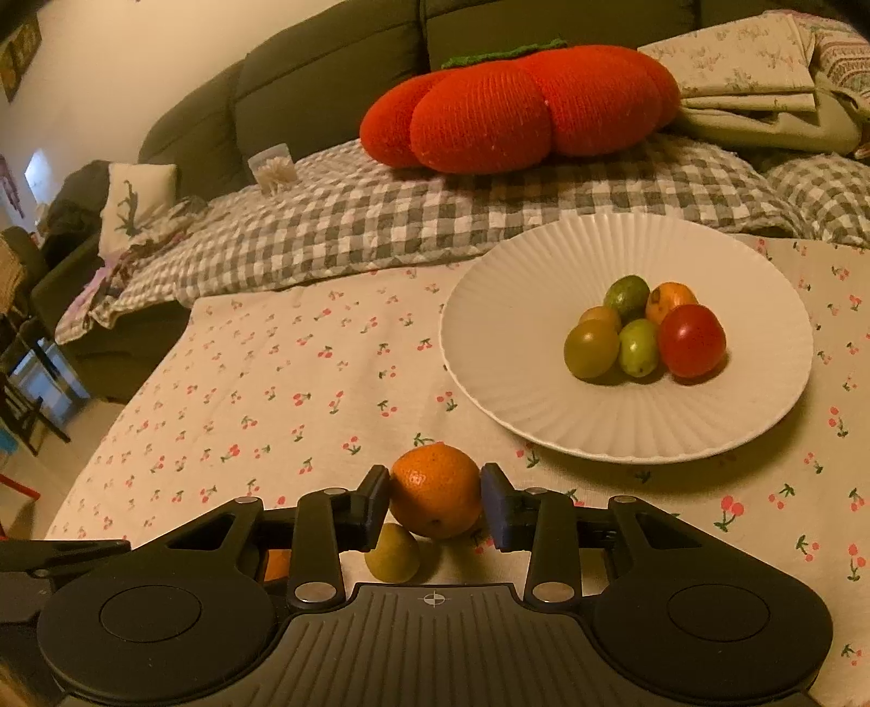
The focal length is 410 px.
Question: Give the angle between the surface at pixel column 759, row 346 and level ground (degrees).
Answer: 29 deg

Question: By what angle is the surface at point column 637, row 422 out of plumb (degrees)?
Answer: 59 deg

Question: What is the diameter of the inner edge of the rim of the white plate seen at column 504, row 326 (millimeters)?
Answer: 192mm

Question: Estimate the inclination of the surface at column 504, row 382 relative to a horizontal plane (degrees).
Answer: 31 deg

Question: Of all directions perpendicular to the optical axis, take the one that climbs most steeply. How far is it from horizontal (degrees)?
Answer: 51 deg

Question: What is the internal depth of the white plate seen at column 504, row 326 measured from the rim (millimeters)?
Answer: 31mm

